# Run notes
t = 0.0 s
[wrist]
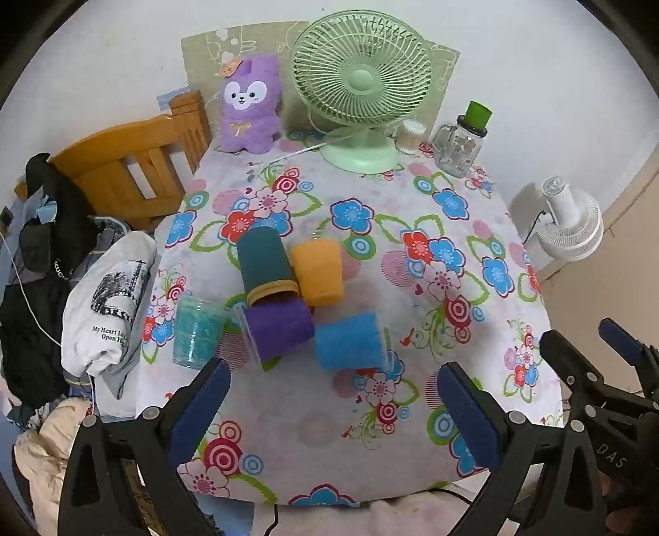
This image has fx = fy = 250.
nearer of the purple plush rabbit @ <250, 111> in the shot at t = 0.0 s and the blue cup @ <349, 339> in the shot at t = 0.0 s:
The blue cup
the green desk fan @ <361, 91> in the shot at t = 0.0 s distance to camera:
28.2 centimeters
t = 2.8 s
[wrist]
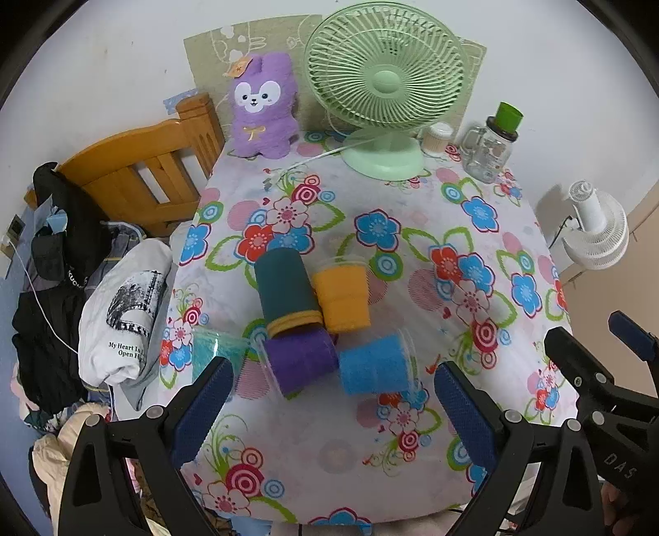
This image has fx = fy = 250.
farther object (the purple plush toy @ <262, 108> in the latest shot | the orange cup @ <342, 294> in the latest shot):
The purple plush toy
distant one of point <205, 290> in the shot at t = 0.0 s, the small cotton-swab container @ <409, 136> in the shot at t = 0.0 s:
The small cotton-swab container @ <409, 136> in the shot at t = 0.0 s
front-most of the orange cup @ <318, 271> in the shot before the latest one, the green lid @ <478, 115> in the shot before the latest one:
The orange cup
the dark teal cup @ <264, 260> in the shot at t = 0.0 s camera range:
31.0 centimeters
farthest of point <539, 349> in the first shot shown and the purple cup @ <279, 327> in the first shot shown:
The purple cup @ <279, 327> in the first shot shown
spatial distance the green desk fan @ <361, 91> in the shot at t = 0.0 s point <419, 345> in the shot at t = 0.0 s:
37.6 centimeters
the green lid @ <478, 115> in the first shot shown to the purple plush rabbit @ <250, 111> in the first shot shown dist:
46.7 centimeters
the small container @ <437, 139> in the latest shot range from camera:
43.9 centimeters
